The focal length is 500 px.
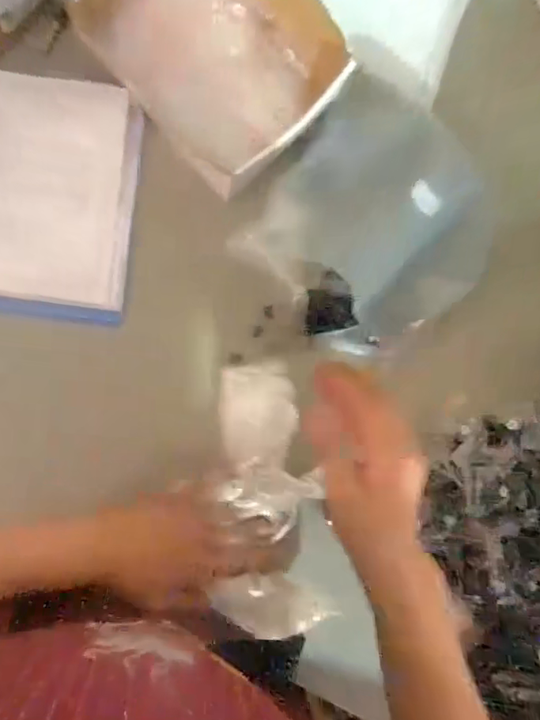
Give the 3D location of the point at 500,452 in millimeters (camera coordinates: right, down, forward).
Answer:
(238, 100, 557)

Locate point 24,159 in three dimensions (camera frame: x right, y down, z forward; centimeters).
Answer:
(-24.1, -19.5, 48.6)

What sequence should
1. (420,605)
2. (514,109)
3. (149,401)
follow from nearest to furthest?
1. (420,605)
2. (149,401)
3. (514,109)

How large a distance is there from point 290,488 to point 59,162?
384mm

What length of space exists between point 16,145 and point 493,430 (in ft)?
1.86

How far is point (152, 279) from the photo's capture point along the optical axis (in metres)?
0.52

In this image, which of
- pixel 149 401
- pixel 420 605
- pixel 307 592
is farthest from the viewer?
pixel 149 401

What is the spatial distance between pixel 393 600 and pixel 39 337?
0.39 m

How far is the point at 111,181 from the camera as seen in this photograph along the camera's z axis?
49.0 centimetres

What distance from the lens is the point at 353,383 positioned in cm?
52.0

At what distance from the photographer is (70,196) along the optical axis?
0.49 meters

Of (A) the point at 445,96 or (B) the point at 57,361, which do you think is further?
(A) the point at 445,96

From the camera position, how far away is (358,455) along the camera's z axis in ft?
1.68

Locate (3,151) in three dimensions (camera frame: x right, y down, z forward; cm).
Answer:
(-26.1, -20.2, 48.2)

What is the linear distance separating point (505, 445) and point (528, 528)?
87mm

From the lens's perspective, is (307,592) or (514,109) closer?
(307,592)

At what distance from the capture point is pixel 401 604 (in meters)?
0.36

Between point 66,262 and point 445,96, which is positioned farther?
point 445,96

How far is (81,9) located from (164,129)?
121mm

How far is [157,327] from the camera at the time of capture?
0.52 meters

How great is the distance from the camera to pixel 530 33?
2.248ft

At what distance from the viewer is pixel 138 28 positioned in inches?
20.03

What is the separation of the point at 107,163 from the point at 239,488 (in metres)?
0.34
